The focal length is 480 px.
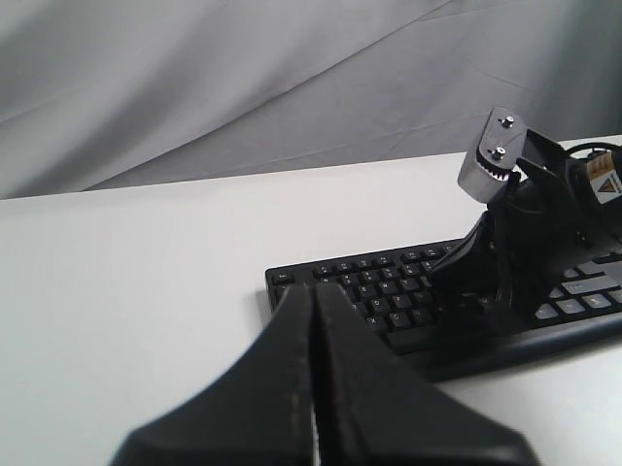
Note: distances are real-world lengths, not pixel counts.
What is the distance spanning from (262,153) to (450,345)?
0.75 metres

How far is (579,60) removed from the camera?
3.442 feet

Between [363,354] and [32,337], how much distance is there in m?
0.41

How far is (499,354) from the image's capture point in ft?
1.13

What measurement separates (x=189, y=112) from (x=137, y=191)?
0.38 m

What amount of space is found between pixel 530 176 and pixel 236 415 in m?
0.28

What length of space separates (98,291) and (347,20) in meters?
0.71

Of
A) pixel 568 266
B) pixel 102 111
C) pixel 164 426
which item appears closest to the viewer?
pixel 164 426

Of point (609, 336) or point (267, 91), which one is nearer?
point (609, 336)

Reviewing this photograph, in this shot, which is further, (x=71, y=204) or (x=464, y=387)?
(x=71, y=204)

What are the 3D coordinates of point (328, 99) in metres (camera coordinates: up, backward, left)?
(0.236, -1.007, -0.042)

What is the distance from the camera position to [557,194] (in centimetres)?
28.9

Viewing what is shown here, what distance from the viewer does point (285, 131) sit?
1.02 meters

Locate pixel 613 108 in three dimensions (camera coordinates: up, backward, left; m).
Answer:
(0.232, -1.083, -0.682)

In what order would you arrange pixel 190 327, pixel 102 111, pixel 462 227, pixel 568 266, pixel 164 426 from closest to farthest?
pixel 164 426 → pixel 568 266 → pixel 190 327 → pixel 462 227 → pixel 102 111

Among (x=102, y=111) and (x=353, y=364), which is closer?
(x=353, y=364)

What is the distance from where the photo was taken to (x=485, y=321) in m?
0.36

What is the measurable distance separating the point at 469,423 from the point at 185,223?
1.661ft

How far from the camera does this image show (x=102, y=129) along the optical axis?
2.991ft

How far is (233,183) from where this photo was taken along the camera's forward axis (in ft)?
2.02

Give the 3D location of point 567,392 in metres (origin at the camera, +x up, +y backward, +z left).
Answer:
(-0.125, -0.332, -0.177)

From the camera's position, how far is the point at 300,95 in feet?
3.26

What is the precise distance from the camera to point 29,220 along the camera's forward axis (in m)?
0.56
